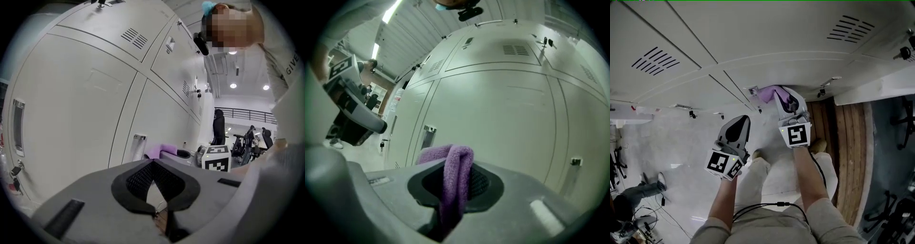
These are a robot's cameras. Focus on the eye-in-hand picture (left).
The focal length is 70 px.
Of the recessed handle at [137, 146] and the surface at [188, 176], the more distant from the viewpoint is the recessed handle at [137, 146].
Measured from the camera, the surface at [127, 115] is 0.152 metres away.
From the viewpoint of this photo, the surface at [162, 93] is 0.213 metres away.
